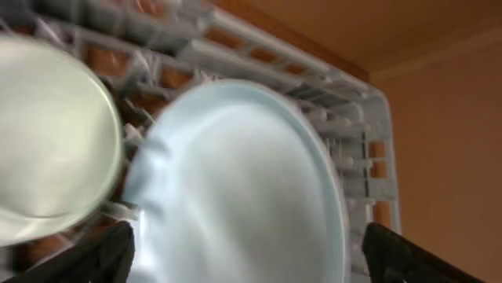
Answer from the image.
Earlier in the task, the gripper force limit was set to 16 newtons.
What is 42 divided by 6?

It is 7

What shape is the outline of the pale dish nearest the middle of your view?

It has a rounded, oval-looking outline.

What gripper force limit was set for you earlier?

16 newtons

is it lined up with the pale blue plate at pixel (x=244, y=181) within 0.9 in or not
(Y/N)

N

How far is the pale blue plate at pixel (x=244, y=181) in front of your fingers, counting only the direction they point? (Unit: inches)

Still 3.3 in.

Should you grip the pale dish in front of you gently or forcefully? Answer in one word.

Gently

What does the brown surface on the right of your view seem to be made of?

It seems to be made of wood.

